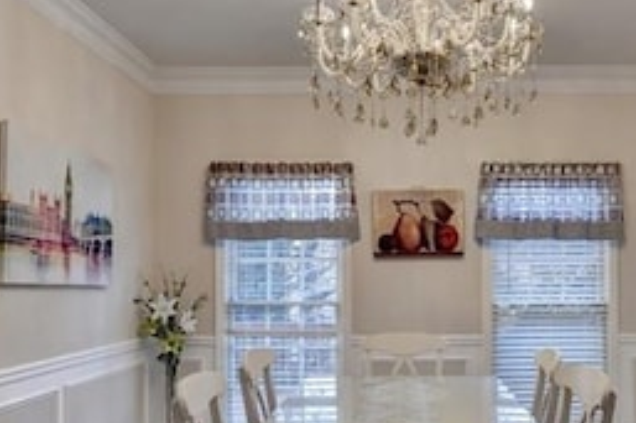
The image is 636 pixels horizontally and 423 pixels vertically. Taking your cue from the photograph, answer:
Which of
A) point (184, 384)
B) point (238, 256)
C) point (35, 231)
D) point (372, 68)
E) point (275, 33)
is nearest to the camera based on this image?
point (184, 384)

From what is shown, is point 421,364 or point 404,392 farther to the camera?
point 421,364

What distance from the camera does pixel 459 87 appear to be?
306cm

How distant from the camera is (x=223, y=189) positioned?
5.64 metres

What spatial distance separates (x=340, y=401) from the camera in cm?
322

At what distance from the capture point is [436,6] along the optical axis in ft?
9.79

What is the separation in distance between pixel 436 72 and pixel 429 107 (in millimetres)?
2257

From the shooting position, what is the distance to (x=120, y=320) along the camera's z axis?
16.8 ft

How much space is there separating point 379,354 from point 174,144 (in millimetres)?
2334

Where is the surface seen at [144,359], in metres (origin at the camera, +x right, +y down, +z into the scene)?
(-1.12, 0.99, 5.51)

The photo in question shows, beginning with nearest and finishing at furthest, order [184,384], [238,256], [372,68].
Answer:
[184,384]
[372,68]
[238,256]

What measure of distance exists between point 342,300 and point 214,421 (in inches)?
107

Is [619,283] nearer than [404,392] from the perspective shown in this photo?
No

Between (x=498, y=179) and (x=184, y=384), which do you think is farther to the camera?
(x=498, y=179)

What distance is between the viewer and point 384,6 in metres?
4.12

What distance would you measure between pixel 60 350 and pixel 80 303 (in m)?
0.33

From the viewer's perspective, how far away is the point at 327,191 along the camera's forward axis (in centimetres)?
552

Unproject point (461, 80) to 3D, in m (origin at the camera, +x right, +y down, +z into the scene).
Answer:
(0.55, -0.49, 3.05)

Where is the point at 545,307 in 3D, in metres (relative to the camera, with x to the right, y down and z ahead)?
(1.56, 0.66, 5.36)

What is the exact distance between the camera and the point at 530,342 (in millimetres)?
5363

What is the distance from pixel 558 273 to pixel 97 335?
2959mm

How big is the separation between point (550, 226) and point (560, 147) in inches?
21.9

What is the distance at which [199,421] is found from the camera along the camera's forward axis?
2.54 meters
